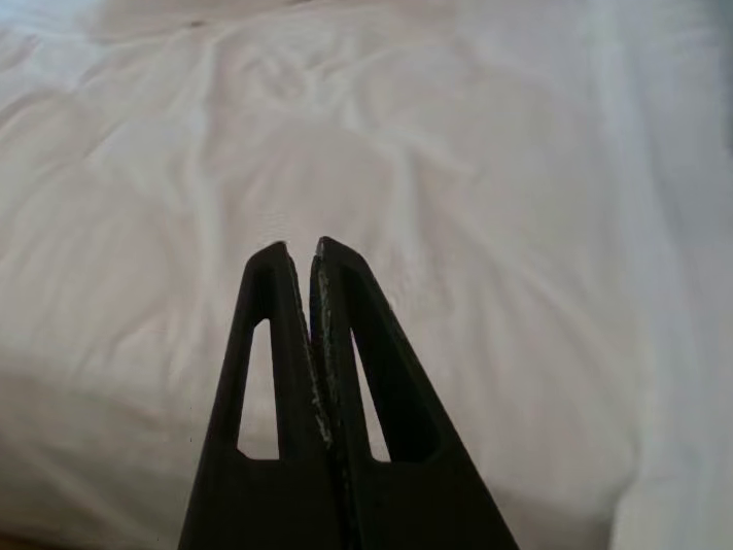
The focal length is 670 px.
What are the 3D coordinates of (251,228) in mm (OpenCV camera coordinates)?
(-90, -36, 502)

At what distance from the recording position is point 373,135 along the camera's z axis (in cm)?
60.2

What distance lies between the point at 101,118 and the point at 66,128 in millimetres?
33

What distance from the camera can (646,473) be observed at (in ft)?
1.303

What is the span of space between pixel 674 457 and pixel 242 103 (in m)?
0.453

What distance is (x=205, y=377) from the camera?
42.7 centimetres

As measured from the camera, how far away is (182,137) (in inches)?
22.79

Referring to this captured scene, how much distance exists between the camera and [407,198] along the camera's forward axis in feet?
1.774

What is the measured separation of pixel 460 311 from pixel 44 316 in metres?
0.290

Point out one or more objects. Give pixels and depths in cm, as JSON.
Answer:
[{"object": "bed", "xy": [32, 225], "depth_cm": 48.6}]

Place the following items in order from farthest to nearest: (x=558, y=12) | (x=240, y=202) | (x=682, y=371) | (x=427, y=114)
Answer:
(x=558, y=12), (x=427, y=114), (x=240, y=202), (x=682, y=371)

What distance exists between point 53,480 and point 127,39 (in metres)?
0.459

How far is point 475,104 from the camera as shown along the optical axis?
2.120ft

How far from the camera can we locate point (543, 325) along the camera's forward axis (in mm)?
465

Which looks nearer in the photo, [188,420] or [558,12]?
[188,420]

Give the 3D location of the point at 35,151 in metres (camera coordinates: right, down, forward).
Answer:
(-0.293, -0.110, 0.550)

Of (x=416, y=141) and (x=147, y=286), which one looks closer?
(x=147, y=286)

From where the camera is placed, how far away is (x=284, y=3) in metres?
0.763
